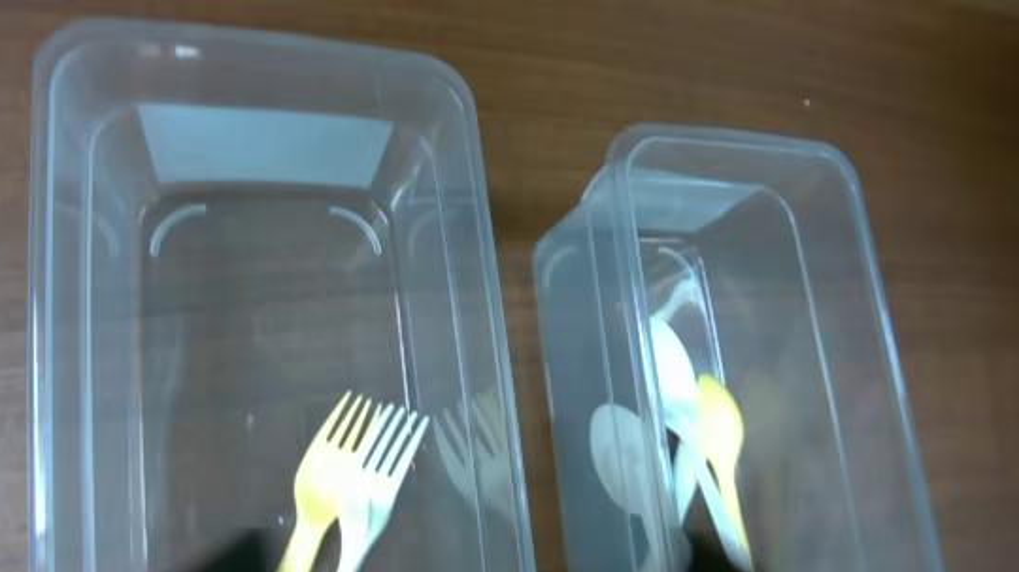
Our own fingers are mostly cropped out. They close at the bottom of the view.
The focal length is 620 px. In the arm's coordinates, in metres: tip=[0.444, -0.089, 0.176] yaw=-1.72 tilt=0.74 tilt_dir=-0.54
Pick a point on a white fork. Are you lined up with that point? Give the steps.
White fork: pixel (367, 508)
Spot straight below the gripper: (334, 505)
Gap right in the image ≈ 0.013 m
Gap up in the image ≈ -0.002 m
Image right, in the arm's axes = (cos(yaw), sin(yaw)) = (cos(-1.72), sin(-1.72)) = (-0.149, -0.989)
Image up, in the arm's axes = (-sin(yaw), cos(yaw)) = (0.989, -0.149)
Move = gap right * image right + gap up * image up = 0.013 * (-0.149, -0.989) + (-0.002) * (0.989, -0.149) = (-0.004, -0.013) m
Target = tip + move = (0.444, -0.089) + (-0.004, -0.013) = (0.440, -0.102) m
Length of the move = sqrt((-0.004)^2 + (-0.013)^2) = 0.014 m
Lined up (within 0.02 m)? 0.014 < 0.02, so yes
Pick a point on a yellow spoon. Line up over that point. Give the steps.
Yellow spoon: pixel (723, 433)
Spot straight below the gripper: (334, 505)
Gap right in the image ≈ 0.201 m
Gap up in the image ≈ 0.037 m
Image right, in the arm's axes = (cos(yaw), sin(yaw)) = (cos(-1.72), sin(-1.72)) = (-0.149, -0.989)
Image up, in the arm's axes = (-sin(yaw), cos(yaw)) = (0.989, -0.149)
Move = gap right * image right + gap up * image up = 0.201 * (-0.149, -0.989) + 0.037 * (0.989, -0.149) = (0.007, -0.204) m
Target = tip + move = (0.444, -0.089) + (0.007, -0.204) = (0.451, -0.293) m
Length of the move = sqrt(0.007^2 + (-0.204)^2) = 0.204 m
Lined up before the move (within 0.02 m)? 0.204 >= 0.02, so no
